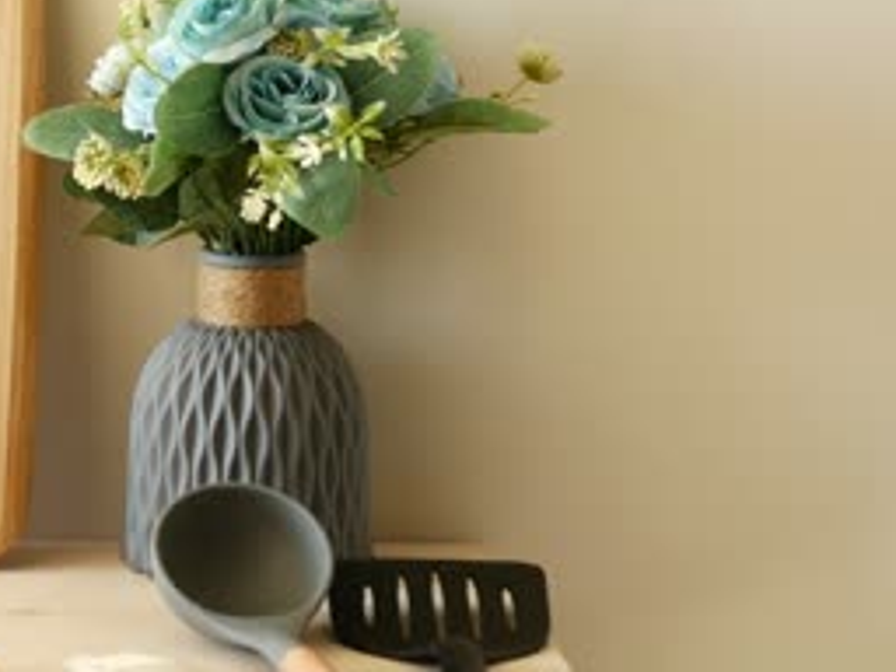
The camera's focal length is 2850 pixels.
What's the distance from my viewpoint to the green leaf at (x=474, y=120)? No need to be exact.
1.4 m.
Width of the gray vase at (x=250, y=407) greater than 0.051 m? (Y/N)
Y.
